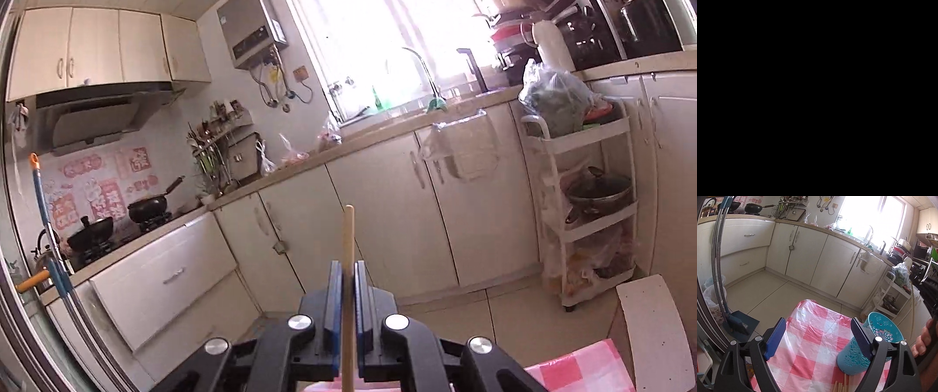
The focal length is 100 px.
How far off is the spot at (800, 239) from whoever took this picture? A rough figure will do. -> approximately 96 centimeters
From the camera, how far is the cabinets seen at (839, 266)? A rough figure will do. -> approximately 101 centimeters
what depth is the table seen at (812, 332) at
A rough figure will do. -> approximately 29 centimeters
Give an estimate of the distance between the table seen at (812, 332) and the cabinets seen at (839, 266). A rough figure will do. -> approximately 87 centimeters
